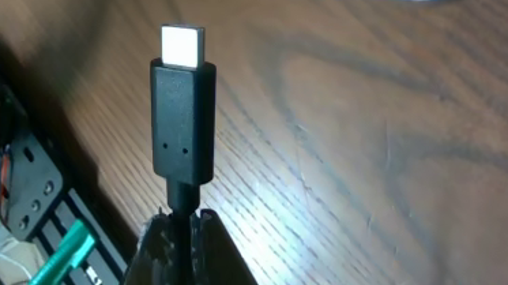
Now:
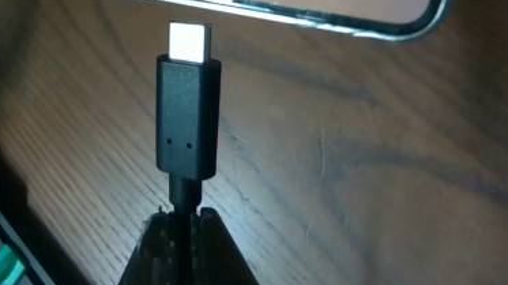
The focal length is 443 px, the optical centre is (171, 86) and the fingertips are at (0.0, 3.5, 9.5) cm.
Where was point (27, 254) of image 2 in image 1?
[98, 229]
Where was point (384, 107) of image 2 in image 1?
[456, 100]
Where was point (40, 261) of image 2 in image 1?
[109, 236]
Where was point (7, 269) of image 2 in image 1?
[79, 242]
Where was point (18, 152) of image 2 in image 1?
[90, 134]
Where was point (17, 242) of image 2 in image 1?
[88, 217]
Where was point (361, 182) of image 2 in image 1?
[428, 176]
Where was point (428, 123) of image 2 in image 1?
[503, 118]
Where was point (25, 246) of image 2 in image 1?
[95, 221]
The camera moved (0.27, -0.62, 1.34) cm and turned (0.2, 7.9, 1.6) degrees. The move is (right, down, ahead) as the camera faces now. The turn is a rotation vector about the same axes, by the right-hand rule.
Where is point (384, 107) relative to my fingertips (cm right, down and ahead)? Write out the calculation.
Match in image 1: (456, 100)
Lens distortion: small
Corrected for the turn = (456, 100) rotated by (-0.2, -7.9, -1.6) degrees = (377, 94)
Parallax in y = 94 - 107 = -13 px
Pixels from centre = 94 - 86 = 8 px
Depth = (focal length * move down - pixels from centre * move ahead) / parallax = (443 * (-0.62) - 8 * 1.34) / (-13) = (-274.66 - 10.72) / (-13) = -285.38 / (-13) = 22.0 cm
Right of the camera = (x - centre x) * depth / focal length = (384 - 171) * 22.0 / 443 = 10.6 cm
Down from the camera = (y - centre y) * depth / focal length = (107 - 86) * 22.0 / 443 = 1.0 cm
From the fingertips = (right, down, depth) - fingertips = (10.6, 1.0, 22.0) - (0.0, 3.5, 9.5) = (10.6, -2.5, 12.5) cm
Between the fingers? no
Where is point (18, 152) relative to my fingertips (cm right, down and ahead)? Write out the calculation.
Match in image 1: (90, 134)
Lens distortion: small
Corrected for the turn = (90, 134) rotated by (-0.2, -7.9, -1.6) degrees = (26, 141)
Parallax in y = 141 - 152 = -11 px
Pixels from centre = 141 - 86 = 55 px
Depth = (focal length * move down - pixels from centre * move ahead) / parallax = (443 * (-0.62) - 55 * 1.34) / (-11) = (-274.66 - 73.7) / (-11) = -348.36 / (-11) = 31.7 cm
Right of the camera = (x - centre x) * depth / focal length = (18 - 171) * 31.7 / 443 = -10.9 cm
Down from the camera = (y - centre y) * depth / focal length = (152 - 86) * 31.7 / 443 = 4.7 cm
From the fingertips = (right, down, depth) - fingertips = (-10.9, 4.7, 31.7) - (0.0, 3.5, 9.5) = (-10.9, 1.2, 22.2) cm
Between the fingers? no
